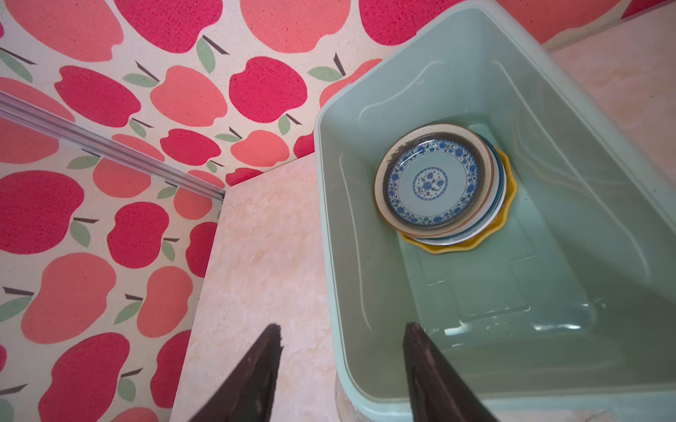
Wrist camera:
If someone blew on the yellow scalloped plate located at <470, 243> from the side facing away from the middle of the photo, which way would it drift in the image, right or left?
left
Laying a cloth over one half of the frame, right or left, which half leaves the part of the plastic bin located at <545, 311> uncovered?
left
